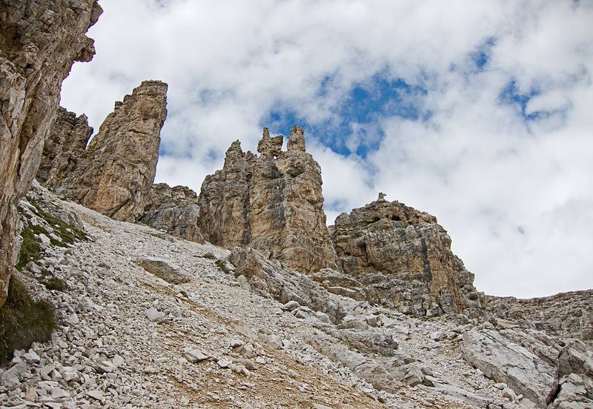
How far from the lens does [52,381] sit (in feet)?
35.6

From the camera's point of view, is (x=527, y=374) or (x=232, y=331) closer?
(x=232, y=331)

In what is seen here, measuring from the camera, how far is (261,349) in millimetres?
18328

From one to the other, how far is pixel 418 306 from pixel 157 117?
144ft

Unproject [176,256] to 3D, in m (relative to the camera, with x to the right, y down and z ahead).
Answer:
(-9.29, 4.03, 35.44)

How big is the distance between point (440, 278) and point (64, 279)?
5515 cm

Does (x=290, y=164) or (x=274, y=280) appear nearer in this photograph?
(x=274, y=280)

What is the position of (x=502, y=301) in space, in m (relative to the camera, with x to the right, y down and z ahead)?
(33.87, 15.87, 75.38)

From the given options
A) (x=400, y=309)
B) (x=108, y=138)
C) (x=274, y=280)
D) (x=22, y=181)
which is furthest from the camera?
(x=108, y=138)

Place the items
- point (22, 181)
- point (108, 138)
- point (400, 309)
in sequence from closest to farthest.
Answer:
point (22, 181)
point (400, 309)
point (108, 138)

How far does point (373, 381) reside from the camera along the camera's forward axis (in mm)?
20219

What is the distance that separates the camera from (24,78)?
1009 centimetres

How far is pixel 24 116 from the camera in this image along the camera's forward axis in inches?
427

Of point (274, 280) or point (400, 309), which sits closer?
point (274, 280)

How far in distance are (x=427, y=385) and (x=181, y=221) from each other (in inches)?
1809

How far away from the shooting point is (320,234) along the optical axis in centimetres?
6094

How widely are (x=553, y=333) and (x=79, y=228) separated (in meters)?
53.1

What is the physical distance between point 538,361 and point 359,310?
563 inches

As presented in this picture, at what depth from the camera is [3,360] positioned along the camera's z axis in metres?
10.8

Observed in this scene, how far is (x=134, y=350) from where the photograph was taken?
561 inches

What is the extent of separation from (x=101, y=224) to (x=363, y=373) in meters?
29.7

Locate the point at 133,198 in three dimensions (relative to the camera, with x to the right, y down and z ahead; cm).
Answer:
(-2066, -80, 5806)

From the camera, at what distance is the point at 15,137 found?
10.2m
